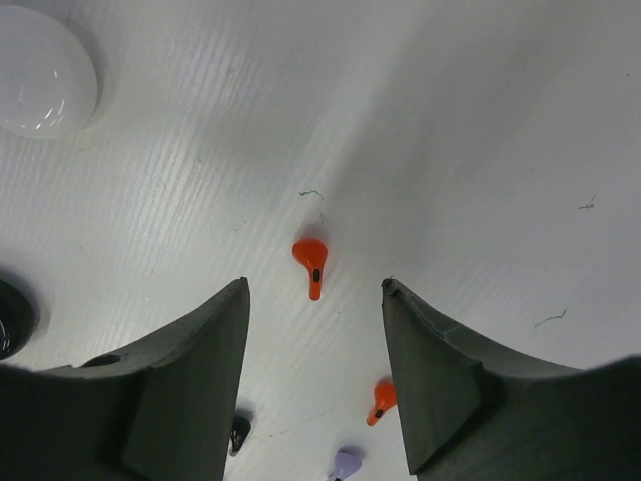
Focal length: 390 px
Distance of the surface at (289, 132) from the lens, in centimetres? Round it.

Around 17 cm.

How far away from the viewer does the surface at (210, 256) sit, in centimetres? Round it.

19 cm, roughly.

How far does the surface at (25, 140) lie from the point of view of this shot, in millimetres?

Close to 177 mm.

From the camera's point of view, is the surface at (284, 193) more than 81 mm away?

yes

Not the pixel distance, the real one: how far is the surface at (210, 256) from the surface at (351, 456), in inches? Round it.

6 in or so.

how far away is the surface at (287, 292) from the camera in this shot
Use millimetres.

Roughly 198 mm from the viewpoint.

